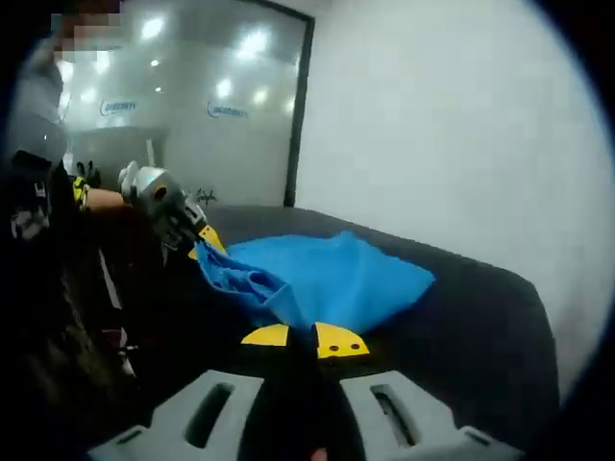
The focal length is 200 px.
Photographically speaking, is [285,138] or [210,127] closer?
[210,127]

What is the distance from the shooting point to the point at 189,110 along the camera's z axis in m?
0.810

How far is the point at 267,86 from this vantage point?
3.295ft

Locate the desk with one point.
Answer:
(480, 317)

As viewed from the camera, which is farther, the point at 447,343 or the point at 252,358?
the point at 447,343

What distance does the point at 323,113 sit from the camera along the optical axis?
989 mm

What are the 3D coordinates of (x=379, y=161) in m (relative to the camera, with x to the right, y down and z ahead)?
(0.295, -0.271, 0.748)

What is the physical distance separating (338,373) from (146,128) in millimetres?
1192

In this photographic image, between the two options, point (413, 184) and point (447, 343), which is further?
point (413, 184)

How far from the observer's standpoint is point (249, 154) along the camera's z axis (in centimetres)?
107.7

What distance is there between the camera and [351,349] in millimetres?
78

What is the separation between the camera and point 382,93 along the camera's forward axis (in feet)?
2.215

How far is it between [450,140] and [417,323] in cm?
61.0

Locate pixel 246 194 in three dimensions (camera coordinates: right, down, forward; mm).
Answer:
(-342, -203, 1135)

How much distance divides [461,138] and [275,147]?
993 millimetres

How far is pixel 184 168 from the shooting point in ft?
2.941

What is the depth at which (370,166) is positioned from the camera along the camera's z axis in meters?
0.785

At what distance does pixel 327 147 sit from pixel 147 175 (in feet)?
3.016
